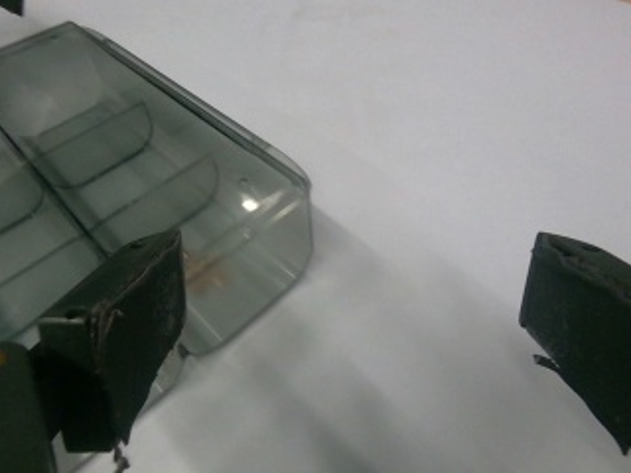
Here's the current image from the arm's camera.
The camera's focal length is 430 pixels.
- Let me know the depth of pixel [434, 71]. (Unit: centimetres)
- 26 cm
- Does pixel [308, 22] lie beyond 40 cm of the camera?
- No
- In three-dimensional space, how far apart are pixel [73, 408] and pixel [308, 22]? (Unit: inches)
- 12 in
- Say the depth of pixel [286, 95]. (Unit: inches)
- 10 in
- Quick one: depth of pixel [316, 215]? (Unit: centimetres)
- 19 cm
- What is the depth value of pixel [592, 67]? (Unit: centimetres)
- 25 cm
